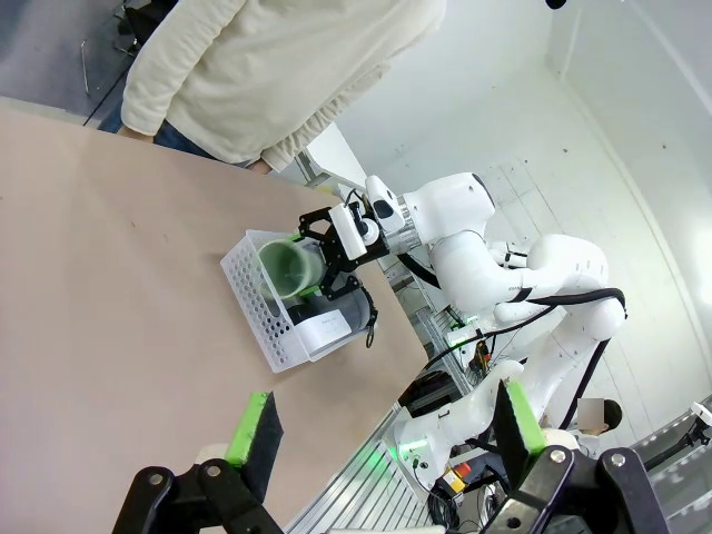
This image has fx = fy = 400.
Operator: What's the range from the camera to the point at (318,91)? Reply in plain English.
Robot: I'd estimate 71.0cm.
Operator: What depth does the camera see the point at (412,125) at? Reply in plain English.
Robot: Around 350.6cm.
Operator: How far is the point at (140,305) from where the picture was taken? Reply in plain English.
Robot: The depth is 42.2cm.
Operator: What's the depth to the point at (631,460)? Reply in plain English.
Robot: Around 8.3cm.
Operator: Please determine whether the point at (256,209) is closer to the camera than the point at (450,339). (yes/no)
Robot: yes
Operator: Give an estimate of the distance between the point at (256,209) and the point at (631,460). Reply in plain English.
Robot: I get 77.4cm.
